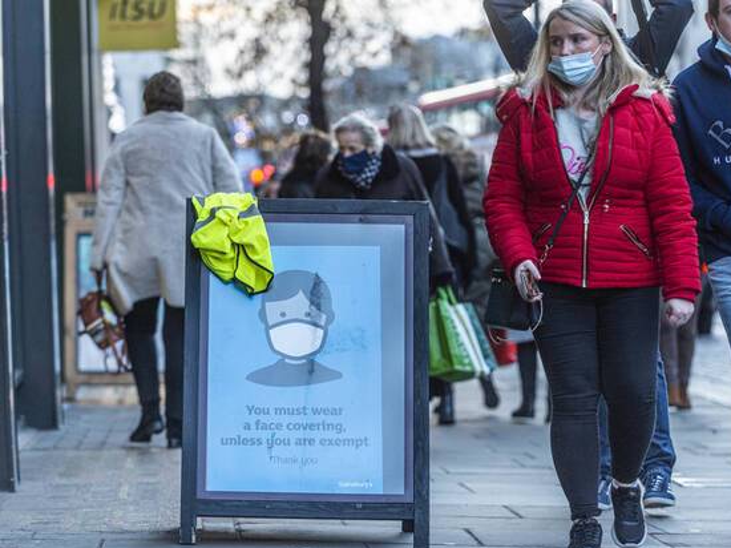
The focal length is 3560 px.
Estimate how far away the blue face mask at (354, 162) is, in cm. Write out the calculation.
Edge pixels: (341, 166), (371, 158)
Actual span ≈ 15.7 cm
Span in pixels = sqrt((371 - 341)^2 + (166 - 158)^2) = 31 px
Depth = focal length * actual span / span in pixels = 3560 * 15.7 / 31 = 1803.0 cm
